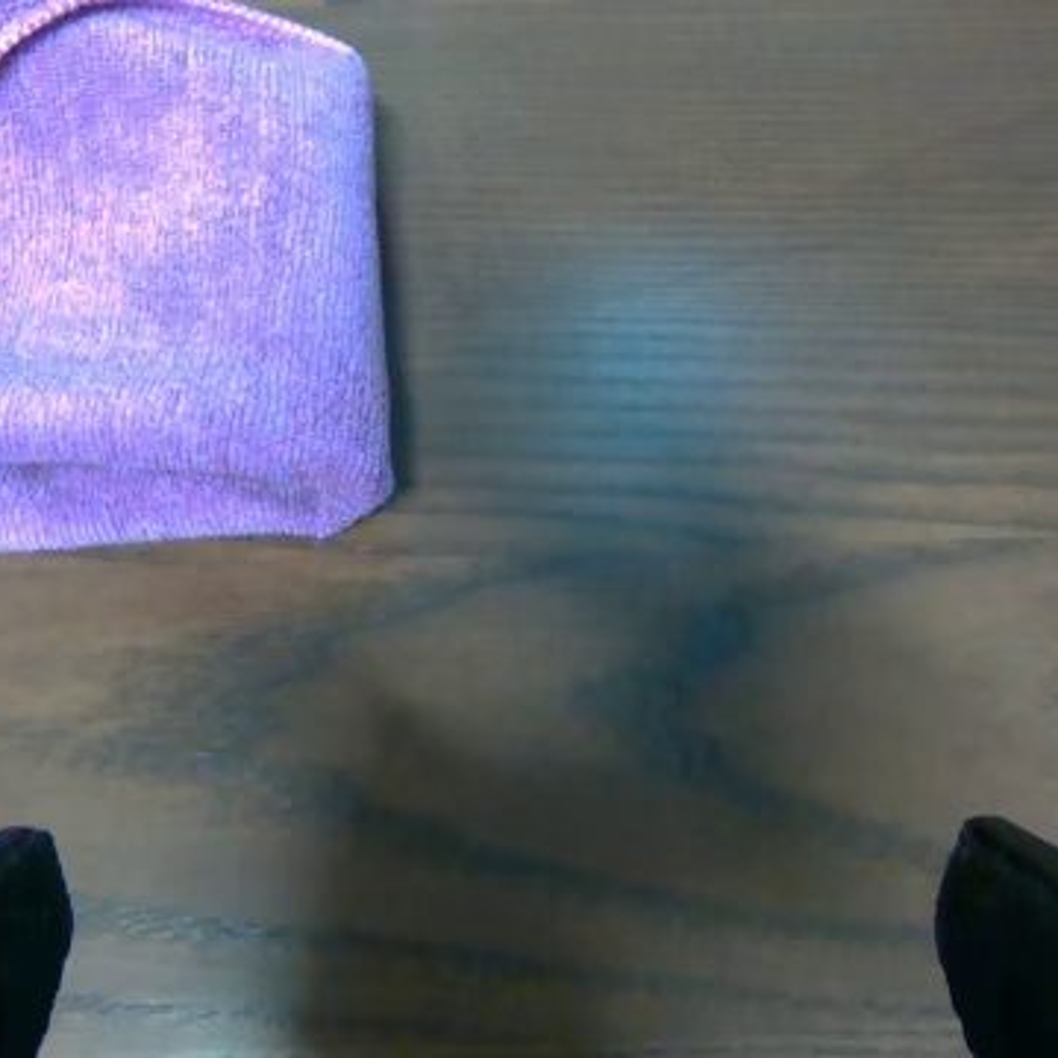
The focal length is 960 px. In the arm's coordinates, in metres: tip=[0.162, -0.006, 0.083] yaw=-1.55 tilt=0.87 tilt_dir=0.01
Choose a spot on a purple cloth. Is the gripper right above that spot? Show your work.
Purple cloth: at (24, 351)
Where the gripper would land: (477, 911)
Error right in the picture ≈ -0.095 m
Error up in the picture ≈ 0.106 m
Picture right, in the arm's axes = (cos(yaw), sin(yaw)) = (cos(-1.55), sin(-1.55)) = (0.021, -1.000)
Picture up, in the arm's axes = (-sin(yaw), cos(yaw)) = (1.000, 0.021)
Move = error right × picture right + error up × picture up = -0.095 × (0.021, -1.000) + 0.106 × (1.000, 0.021) = (0.104, 0.097) m
Goal = tip + move = (0.162, -0.006) + (0.104, 0.097) = (0.266, 0.091) m
Length of the move = √(0.104² + 0.097²) = 0.142 m
Lined up (within 0.02 m)? 0.142 ≥ 0.02, so no
